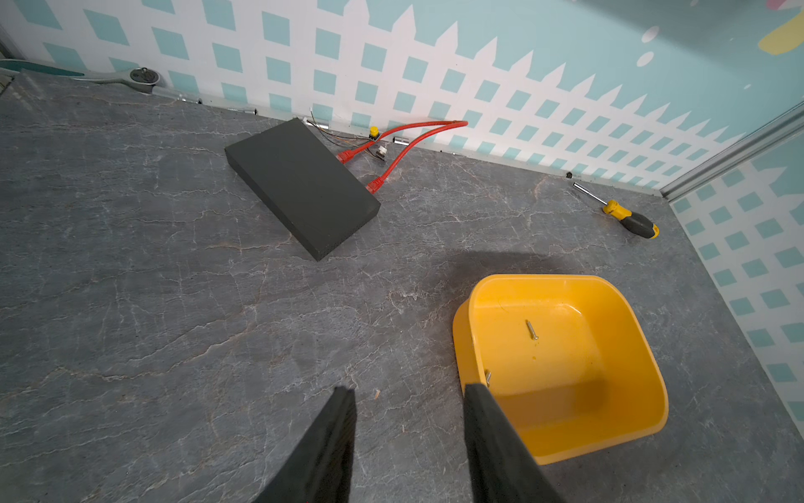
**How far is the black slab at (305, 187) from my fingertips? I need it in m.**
About 0.282 metres from the black slab at (305, 187).

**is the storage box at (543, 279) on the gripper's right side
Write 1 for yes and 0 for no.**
1

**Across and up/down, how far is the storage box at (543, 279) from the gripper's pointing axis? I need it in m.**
You'd move 0.167 metres right and 0.101 metres down.

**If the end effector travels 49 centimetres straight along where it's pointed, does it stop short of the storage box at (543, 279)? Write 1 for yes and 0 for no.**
0

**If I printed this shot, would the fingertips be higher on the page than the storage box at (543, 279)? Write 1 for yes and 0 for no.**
0.

